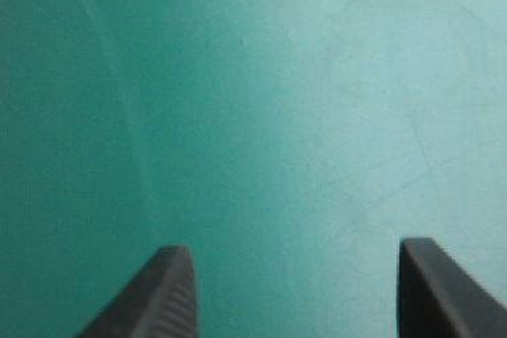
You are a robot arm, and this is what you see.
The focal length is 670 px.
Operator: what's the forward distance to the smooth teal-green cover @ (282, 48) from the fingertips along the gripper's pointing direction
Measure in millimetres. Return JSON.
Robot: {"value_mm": 295}
